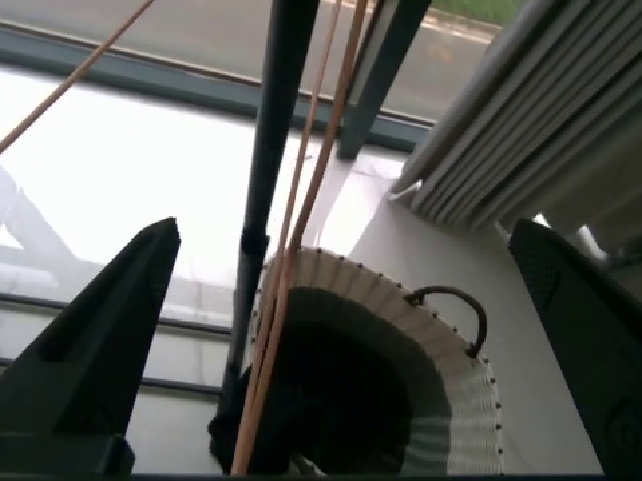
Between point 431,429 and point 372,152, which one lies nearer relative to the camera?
point 431,429

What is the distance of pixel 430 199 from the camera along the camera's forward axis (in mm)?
1253

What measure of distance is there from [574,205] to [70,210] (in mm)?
1381

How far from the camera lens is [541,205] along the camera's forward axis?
121.1 cm

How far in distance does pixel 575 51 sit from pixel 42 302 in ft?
4.108

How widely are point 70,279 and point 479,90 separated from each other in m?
1.041

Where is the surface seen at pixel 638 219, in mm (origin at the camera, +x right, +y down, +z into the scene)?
(914, -60, 1249)

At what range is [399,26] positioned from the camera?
3.004ft

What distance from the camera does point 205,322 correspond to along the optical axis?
3.493 feet

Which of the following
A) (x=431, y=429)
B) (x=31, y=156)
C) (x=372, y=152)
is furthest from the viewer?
(x=372, y=152)

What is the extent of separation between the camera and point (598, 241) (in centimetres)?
138.4

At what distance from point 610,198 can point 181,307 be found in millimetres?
1185

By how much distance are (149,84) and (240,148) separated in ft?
1.016

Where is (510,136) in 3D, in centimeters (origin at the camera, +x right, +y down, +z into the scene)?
(43.9, -24.0, 100.6)

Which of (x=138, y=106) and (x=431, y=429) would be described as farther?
(x=138, y=106)

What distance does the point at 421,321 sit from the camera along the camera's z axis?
0.784 meters

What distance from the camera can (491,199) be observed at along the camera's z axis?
121.2 cm

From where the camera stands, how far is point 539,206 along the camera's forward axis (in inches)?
47.94

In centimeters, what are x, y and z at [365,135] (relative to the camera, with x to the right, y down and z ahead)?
(13.0, -30.2, 124.7)

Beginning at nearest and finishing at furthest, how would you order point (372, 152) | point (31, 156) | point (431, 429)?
point (431, 429) < point (31, 156) < point (372, 152)

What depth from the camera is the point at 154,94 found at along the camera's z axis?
48.64 inches

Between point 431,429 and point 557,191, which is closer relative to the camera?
point 431,429

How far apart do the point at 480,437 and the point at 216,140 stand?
3.236ft
